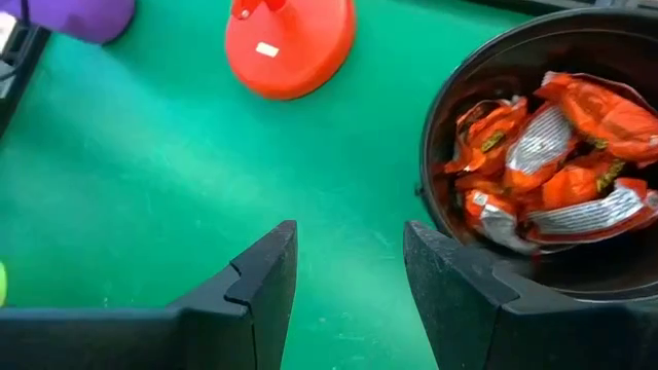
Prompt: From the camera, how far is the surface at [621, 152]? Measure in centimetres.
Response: Somewhere near 19.7 centimetres.

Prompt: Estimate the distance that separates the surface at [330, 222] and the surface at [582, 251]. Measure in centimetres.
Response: Roughly 19.6 centimetres in a straight line.

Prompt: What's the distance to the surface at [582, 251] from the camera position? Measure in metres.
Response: Maybe 0.230 metres.

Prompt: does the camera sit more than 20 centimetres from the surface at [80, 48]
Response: Yes

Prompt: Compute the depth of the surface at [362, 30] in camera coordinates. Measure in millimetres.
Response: Somewhere near 337 millimetres.

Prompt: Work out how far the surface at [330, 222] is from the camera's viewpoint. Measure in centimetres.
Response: The surface at [330, 222] sits about 31.8 centimetres away.

